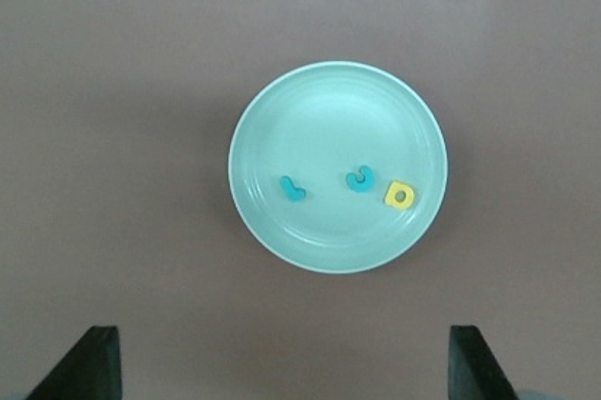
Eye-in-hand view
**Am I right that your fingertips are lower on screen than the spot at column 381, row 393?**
no

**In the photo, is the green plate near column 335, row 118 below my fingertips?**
no

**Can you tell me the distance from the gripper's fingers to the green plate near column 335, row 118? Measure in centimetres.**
36.6 cm

